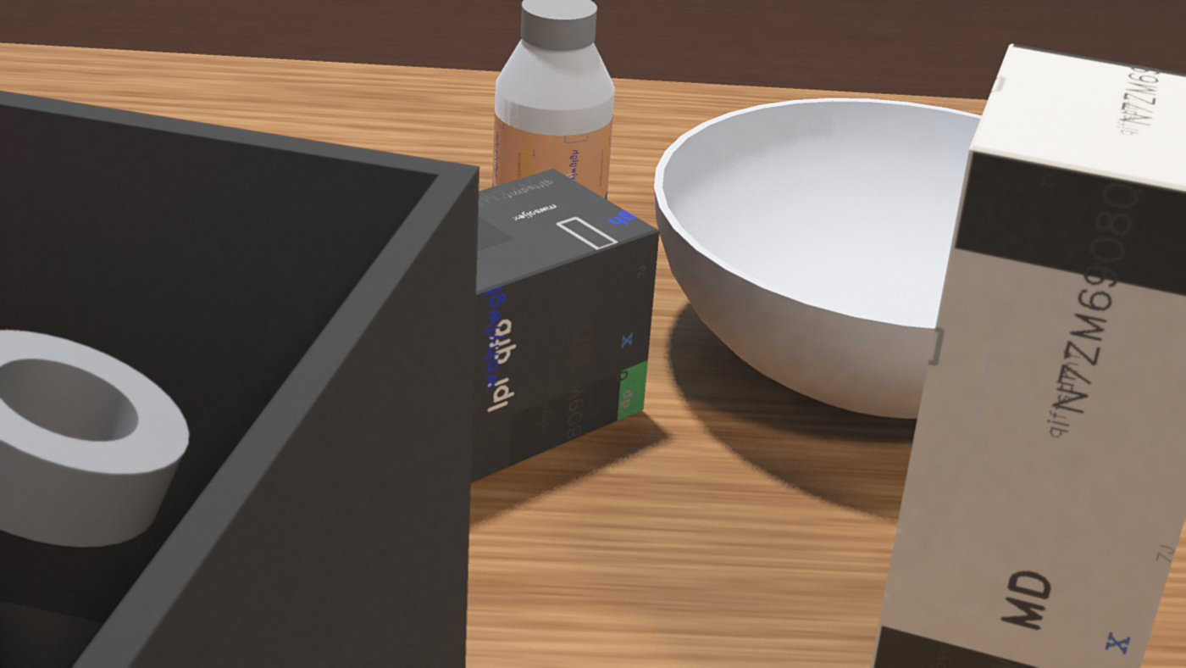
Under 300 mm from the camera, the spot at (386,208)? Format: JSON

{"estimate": false}

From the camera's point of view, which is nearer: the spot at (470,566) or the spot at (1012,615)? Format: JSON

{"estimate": "spot at (1012,615)"}

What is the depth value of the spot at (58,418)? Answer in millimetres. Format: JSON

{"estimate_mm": 387}

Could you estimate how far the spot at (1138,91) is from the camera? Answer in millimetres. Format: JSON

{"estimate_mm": 399}

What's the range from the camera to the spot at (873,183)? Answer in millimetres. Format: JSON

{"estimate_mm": 729}

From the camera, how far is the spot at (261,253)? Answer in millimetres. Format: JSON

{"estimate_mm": 429}

